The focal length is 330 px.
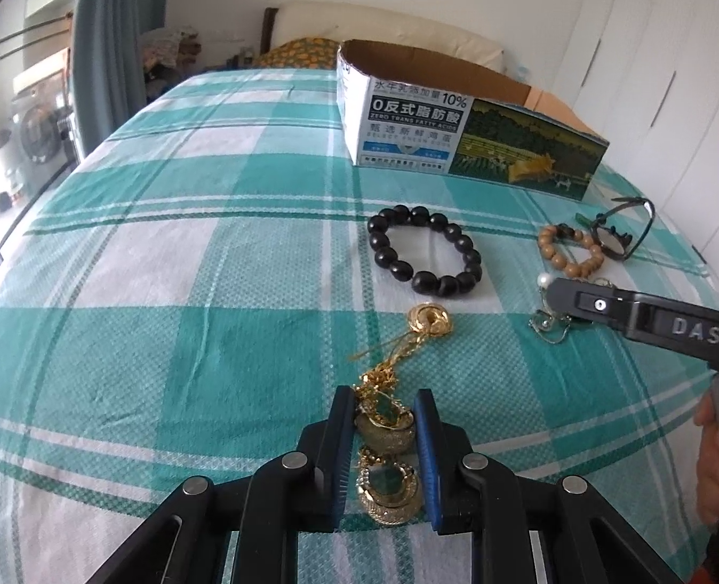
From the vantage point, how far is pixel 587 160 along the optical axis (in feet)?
0.877

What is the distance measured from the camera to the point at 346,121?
0.891ft

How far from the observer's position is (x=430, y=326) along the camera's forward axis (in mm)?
152

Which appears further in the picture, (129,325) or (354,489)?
(129,325)

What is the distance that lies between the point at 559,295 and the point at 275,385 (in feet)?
0.483

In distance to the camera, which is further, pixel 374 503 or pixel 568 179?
pixel 568 179

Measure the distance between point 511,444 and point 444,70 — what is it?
438 millimetres

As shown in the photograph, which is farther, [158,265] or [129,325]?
[158,265]

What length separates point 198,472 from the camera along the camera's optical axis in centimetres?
9.5

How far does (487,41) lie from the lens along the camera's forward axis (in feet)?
5.847

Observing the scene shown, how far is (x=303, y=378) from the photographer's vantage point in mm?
129

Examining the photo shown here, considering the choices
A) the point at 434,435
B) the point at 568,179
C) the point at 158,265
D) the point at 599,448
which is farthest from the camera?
the point at 568,179

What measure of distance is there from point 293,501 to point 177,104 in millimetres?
503

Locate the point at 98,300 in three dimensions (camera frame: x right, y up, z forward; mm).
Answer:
(-141, -1, 137)

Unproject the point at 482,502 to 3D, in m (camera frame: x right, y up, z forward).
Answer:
(0.026, -0.045, 0.057)

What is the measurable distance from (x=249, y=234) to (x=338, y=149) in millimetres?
145

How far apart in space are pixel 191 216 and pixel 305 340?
122 millimetres

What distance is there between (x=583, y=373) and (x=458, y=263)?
10.0 centimetres

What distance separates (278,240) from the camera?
18.5cm

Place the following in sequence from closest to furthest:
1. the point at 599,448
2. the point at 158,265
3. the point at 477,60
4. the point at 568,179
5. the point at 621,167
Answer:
1. the point at 599,448
2. the point at 158,265
3. the point at 568,179
4. the point at 621,167
5. the point at 477,60

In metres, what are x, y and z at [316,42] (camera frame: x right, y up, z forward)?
(-0.294, 1.539, 1.595)

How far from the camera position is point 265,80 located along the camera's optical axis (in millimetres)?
472

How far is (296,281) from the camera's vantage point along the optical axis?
0.165m
